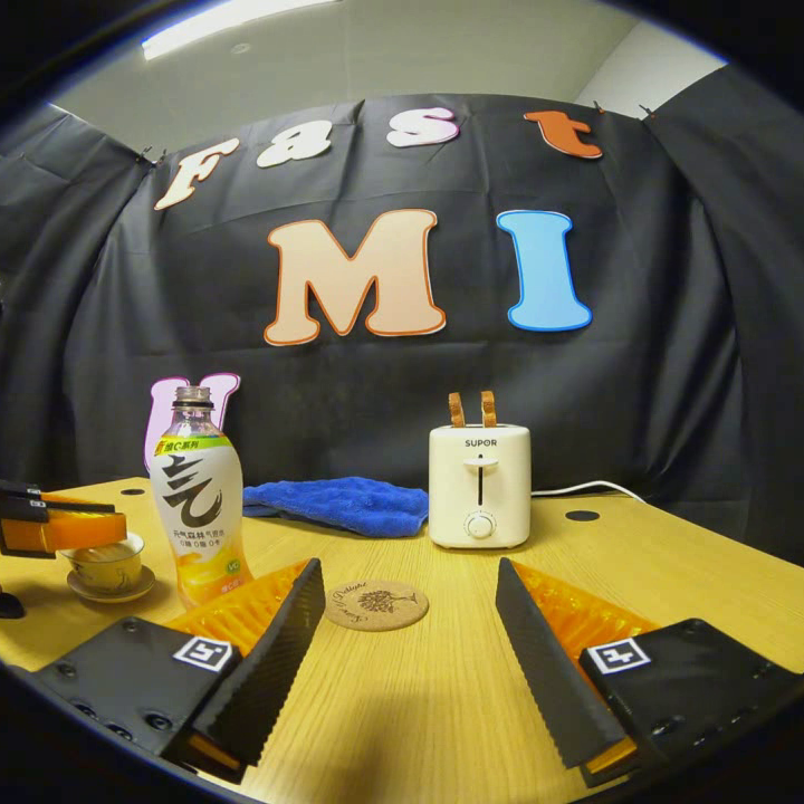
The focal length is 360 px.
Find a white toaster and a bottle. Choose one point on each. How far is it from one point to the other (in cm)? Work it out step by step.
White toaster: at (480, 456), depth ~ 41.4 cm
Bottle: at (198, 484), depth ~ 19.5 cm
Offset in the image plane ~ 21.4 cm
Depth offset = 41.4 - 19.5 = 21.9 cm
Distance = sqrt(offset in the image plane**2 + depth offset**2) = sqrt(21.4**2 + 21.9**2) = 30.6 cm
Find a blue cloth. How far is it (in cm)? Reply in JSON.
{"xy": [366, 506], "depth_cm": 53.6}
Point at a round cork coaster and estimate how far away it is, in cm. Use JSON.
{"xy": [366, 604], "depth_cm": 28.1}
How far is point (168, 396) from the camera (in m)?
0.80
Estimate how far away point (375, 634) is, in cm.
23.4
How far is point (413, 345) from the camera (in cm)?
75.4
